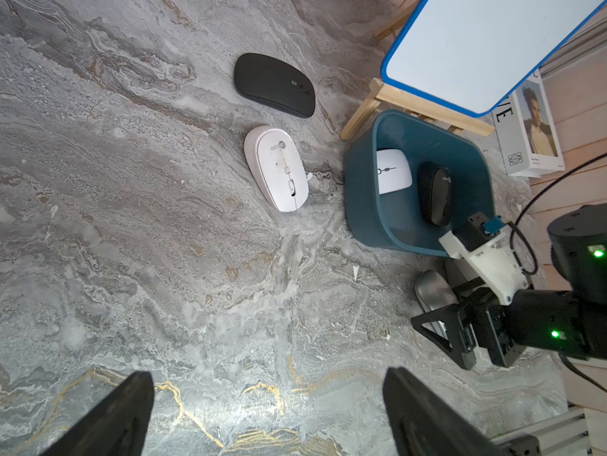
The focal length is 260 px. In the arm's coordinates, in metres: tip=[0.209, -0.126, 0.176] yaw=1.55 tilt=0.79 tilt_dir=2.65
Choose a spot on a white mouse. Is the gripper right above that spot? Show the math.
White mouse: pixel (271, 152)
Spot straight below the gripper: (196, 326)
Gap right in the image ≈ 0.066 m
Gap up in the image ≈ 0.167 m
Image right, in the arm's axes = (cos(yaw), sin(yaw)) = (cos(1.55), sin(1.55)) = (0.021, 1.000)
Image up, in the arm's axes = (-sin(yaw), cos(yaw)) = (-1.000, 0.021)
Move = gap right · image right + gap up · image up = 0.066 · (0.021, 1.000) + 0.167 · (-1.000, 0.021) = (-0.166, 0.070) m
Target = tip + move = (0.209, -0.126) + (-0.166, 0.070) = (0.043, -0.056) m
Length of the move = √((-0.166)² + 0.070²) = 0.180 m
Lined up (within 0.02 m)? 0.180 ≥ 0.02, so no
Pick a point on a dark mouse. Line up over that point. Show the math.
Dark mouse: pixel (268, 81)
Spot straight below the gripper: (196, 326)
Gap right in the image ≈ 0.067 m
Gap up in the image ≈ 0.259 m
Image right, in the arm's axes = (cos(yaw), sin(yaw)) = (cos(1.55), sin(1.55)) = (0.021, 1.000)
Image up, in the arm's axes = (-sin(yaw), cos(yaw)) = (-1.000, 0.021)
Move = gap right · image right + gap up · image up = 0.067 · (0.021, 1.000) + 0.259 · (-1.000, 0.021) = (-0.258, 0.072) m
Target = tip + move = (0.209, -0.126) + (-0.258, 0.072) = (-0.049, -0.054) m
Length of the move = √((-0.258)² + 0.072²) = 0.268 m
Lined up already (within 0.02 m)? 0.268 ≥ 0.02, so no
